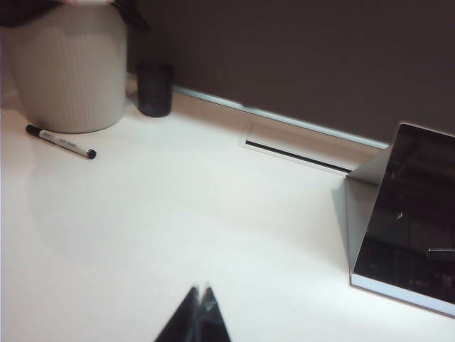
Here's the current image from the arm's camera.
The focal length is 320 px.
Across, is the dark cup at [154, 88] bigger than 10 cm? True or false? False.
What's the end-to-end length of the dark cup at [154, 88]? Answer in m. 0.121
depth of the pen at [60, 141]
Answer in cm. 57.8
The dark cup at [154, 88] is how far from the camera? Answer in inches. 26.9
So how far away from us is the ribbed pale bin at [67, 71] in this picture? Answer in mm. 531
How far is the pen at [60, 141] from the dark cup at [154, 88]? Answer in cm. 21.5
